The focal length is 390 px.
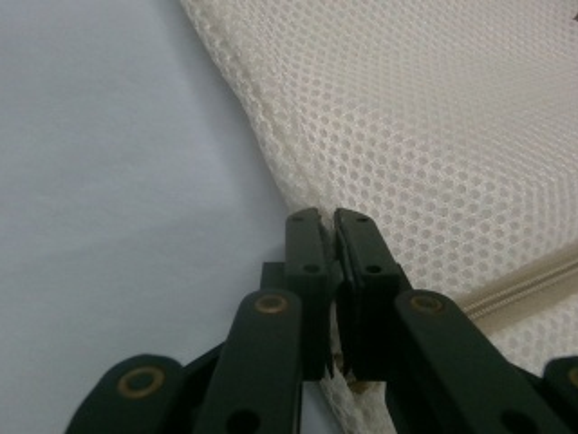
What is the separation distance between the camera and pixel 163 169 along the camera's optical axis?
11.9 centimetres

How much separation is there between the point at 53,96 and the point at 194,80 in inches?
1.63

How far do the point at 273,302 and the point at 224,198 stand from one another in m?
0.043

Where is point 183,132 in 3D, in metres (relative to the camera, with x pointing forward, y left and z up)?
(0.124, 0.033, 0.027)

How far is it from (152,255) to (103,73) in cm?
5.9

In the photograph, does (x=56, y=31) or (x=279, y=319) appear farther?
(x=56, y=31)

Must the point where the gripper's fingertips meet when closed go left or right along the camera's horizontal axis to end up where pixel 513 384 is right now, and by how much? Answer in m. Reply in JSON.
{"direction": "right", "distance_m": 0.021}

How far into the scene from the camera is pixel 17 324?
0.322ft

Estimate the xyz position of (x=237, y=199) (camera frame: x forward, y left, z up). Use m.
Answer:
(0.106, 0.014, 0.005)

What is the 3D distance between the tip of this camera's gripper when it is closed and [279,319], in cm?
5.0

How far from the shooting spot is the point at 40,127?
0.364 ft

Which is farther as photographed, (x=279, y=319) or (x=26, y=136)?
(x=26, y=136)

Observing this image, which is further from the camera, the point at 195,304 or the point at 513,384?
the point at 195,304

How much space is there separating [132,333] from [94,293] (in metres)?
0.015

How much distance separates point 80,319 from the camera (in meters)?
0.102

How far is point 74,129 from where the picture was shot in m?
0.114

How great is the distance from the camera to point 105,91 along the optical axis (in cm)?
11.9

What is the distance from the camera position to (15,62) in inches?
4.46

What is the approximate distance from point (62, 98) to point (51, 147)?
0.62 inches

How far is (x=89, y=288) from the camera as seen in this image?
0.344 ft

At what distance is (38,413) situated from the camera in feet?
0.311

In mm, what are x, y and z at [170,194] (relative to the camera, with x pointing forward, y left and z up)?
(118, 35, 7)

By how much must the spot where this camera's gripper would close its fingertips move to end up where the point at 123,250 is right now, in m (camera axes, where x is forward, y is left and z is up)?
(-0.004, 0.056, -0.002)

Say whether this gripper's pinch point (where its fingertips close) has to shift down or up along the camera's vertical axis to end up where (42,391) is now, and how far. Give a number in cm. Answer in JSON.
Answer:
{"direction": "down", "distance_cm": 3.6}

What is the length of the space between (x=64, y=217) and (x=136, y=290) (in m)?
0.028
